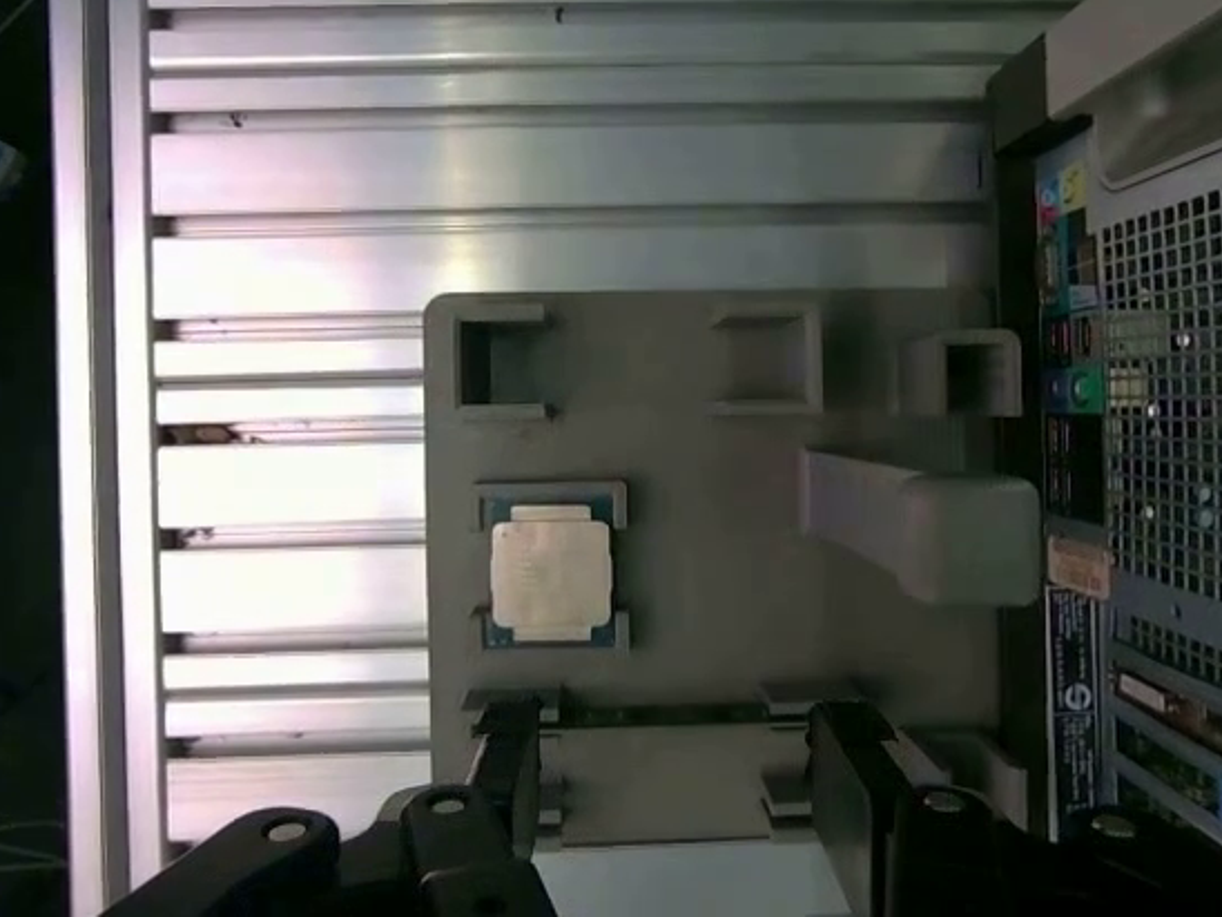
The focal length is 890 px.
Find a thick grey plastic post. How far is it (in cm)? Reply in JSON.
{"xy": [928, 527], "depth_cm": 19.7}
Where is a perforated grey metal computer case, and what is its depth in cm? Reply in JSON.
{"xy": [1218, 407], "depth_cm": 23.4}
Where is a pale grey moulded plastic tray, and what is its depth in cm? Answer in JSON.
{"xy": [694, 518], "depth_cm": 33.2}
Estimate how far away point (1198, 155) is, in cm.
23.7
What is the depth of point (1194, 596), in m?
0.244
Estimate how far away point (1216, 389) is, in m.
0.234
